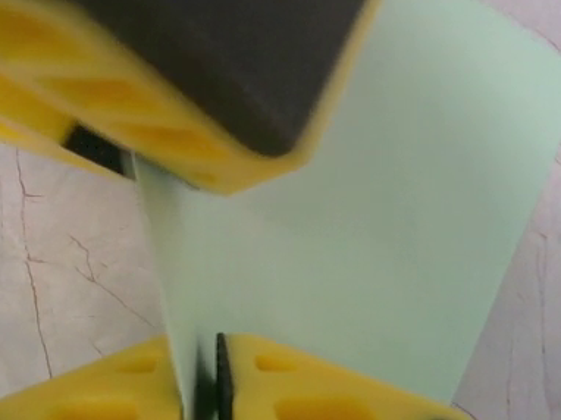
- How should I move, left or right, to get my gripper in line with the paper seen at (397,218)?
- right
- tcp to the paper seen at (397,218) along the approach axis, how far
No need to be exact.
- about 2in
